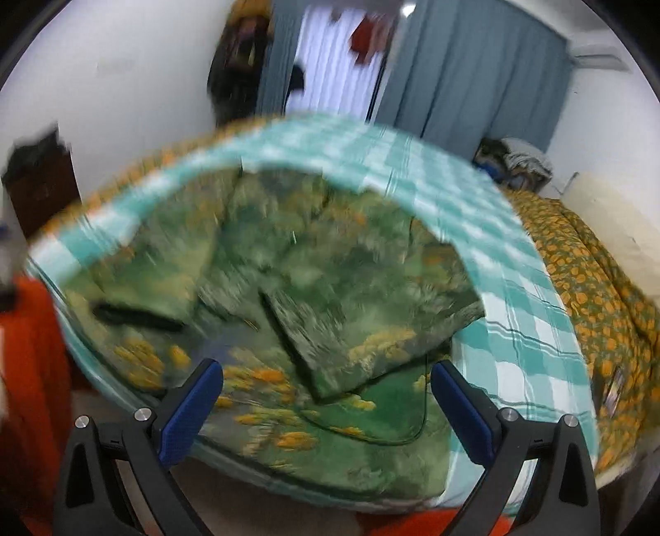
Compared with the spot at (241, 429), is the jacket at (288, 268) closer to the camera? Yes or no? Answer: No.
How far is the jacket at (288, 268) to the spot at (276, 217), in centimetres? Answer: 14.8cm.
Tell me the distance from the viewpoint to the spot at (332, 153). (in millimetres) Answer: 858mm.
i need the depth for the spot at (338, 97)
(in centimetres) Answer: 268.8cm.
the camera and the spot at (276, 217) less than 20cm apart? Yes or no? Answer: No.
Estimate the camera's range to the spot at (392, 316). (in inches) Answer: 11.7in.
